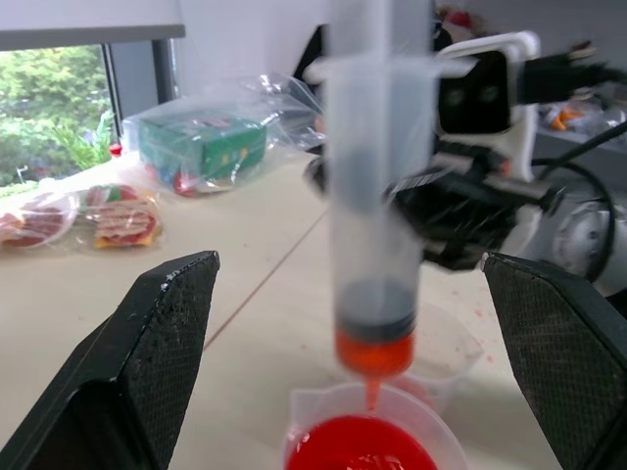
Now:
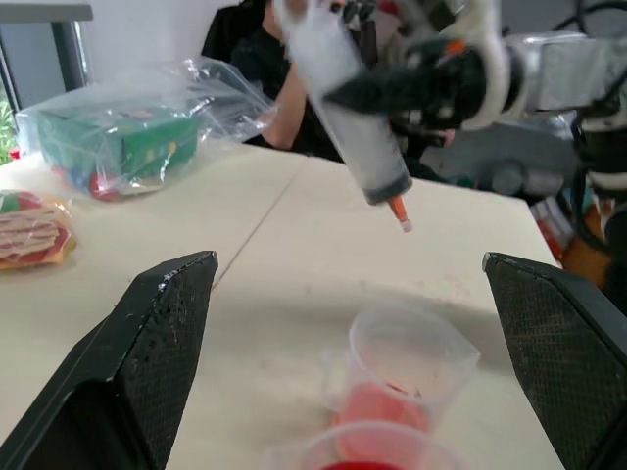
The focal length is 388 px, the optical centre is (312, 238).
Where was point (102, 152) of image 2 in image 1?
[187, 155]
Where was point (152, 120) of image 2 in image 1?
[229, 130]
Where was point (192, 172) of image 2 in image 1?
[259, 176]
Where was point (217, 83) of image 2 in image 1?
[287, 98]
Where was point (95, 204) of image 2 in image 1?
[177, 198]
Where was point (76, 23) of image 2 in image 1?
[172, 40]
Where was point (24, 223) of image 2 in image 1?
[125, 211]
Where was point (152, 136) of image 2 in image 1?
[228, 143]
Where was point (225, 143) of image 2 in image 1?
[290, 151]
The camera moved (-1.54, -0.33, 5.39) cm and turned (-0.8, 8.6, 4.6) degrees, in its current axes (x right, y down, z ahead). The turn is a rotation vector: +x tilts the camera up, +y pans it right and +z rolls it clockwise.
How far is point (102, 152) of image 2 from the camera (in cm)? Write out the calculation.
Match in image 1: (187, 155)
Lens distortion: small
With the camera's turn undone = (187, 155) rotated by (0.8, -8.6, -4.6) degrees = (111, 157)
Shift in x = 111 - 102 = 9 px, too small to triangulate
Depth: about 44.9 cm
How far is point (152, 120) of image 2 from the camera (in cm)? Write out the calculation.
Match in image 1: (229, 130)
Lens distortion: small
With the camera's turn undone = (229, 130) rotated by (0.8, -8.6, -4.6) degrees = (156, 129)
Shift in y = 129 - 120 = 9 px, too small to triangulate
Depth: about 51.4 cm
